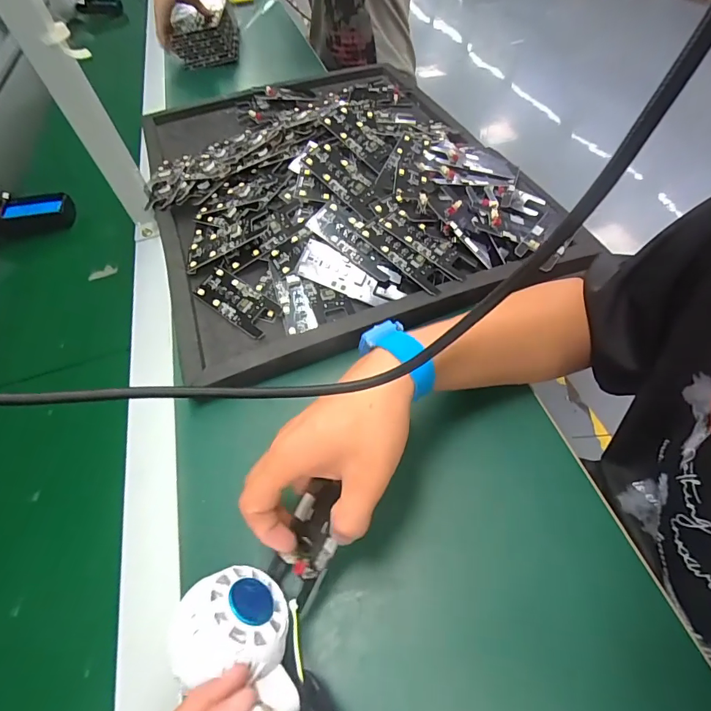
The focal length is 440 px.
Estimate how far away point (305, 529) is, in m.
0.281
